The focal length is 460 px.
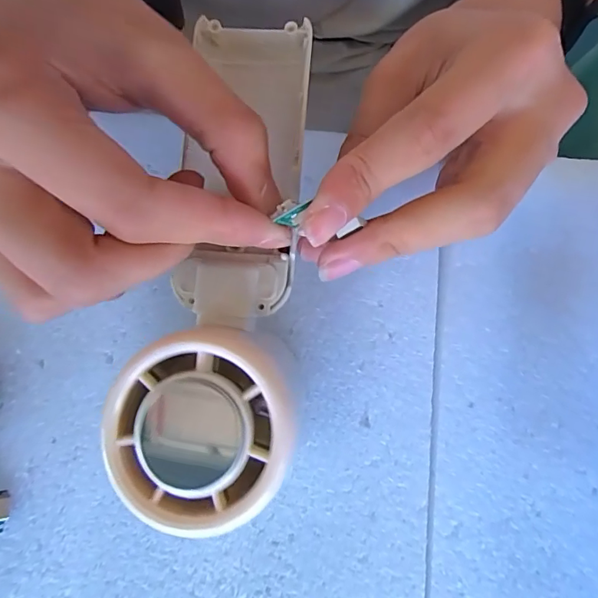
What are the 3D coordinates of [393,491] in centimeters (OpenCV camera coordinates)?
(3.6, 7.1, 18.7)

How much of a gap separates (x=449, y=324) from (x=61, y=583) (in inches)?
6.93

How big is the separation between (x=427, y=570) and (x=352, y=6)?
0.297 metres

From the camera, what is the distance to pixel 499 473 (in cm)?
18.9

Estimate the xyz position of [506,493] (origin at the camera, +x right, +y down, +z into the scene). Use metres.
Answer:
(0.080, 0.072, 0.189)

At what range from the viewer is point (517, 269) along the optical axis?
0.197m

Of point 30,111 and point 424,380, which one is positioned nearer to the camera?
point 30,111

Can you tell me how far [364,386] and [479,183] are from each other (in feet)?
0.303

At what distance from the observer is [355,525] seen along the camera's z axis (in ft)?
0.610

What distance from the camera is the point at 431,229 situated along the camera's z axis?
5.32 inches

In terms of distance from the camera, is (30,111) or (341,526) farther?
(341,526)

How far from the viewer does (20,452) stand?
187 millimetres

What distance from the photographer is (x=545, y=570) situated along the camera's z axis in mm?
186

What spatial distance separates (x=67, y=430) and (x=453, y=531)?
6.00 inches

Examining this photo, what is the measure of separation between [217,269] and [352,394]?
77mm

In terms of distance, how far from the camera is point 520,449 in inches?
7.46

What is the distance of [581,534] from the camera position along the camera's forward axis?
18.7 centimetres

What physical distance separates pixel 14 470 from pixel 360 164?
0.173 m

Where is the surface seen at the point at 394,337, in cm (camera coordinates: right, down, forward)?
(3.9, 1.4, 19.1)

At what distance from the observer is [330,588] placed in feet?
0.605

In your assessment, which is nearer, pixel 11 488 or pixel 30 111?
pixel 30 111
